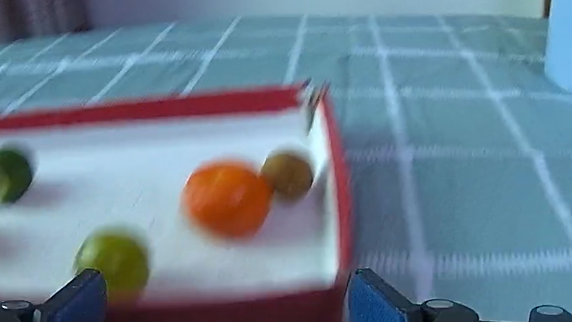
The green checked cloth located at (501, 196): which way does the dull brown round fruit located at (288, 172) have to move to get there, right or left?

right

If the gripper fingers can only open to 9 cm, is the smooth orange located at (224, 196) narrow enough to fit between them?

yep

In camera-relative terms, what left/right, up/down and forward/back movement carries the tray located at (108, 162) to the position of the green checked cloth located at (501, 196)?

right: 24 cm / down: 2 cm / back: 8 cm

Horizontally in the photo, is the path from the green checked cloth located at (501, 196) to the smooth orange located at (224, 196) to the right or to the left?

left

